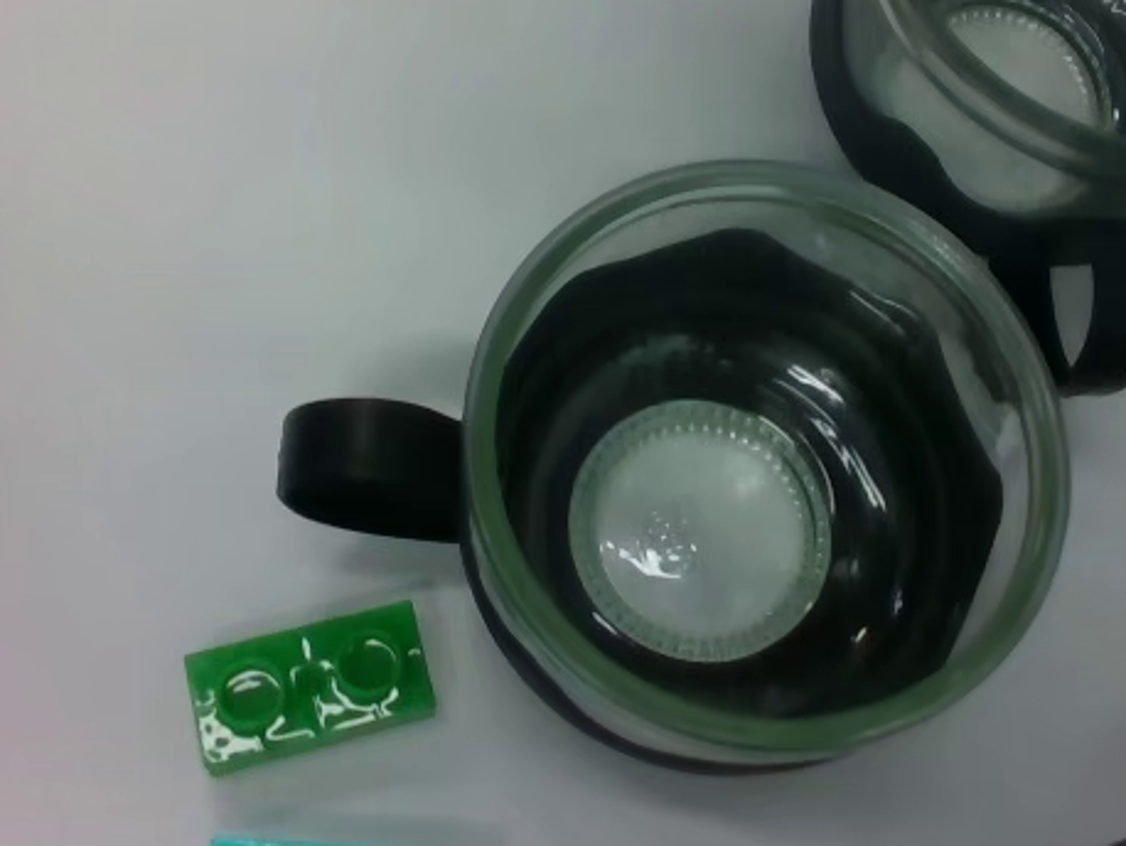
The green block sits 20.3 cm from the camera.
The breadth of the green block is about 1.6 cm.
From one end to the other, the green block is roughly 3.1 cm.
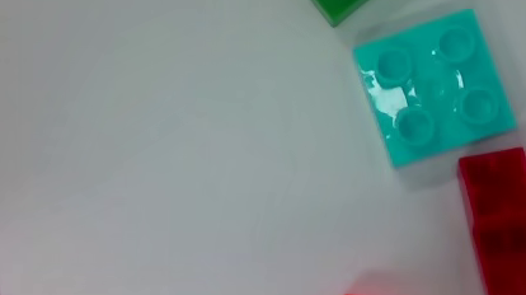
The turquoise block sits 18.7 cm from the camera.
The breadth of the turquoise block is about 3.1 cm.
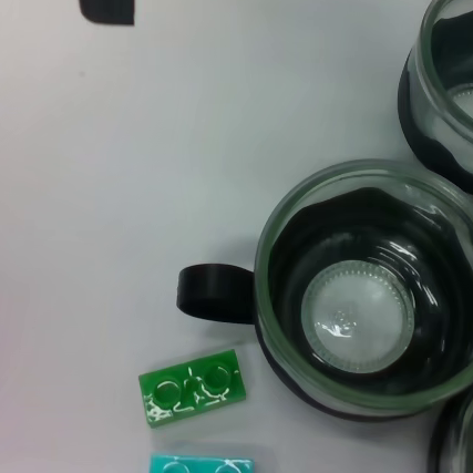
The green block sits 21.6 cm from the camera.
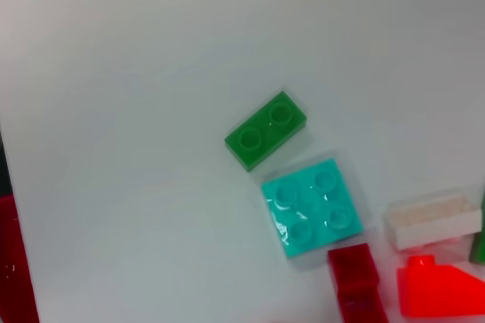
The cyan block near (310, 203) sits 21.2 cm from the camera.
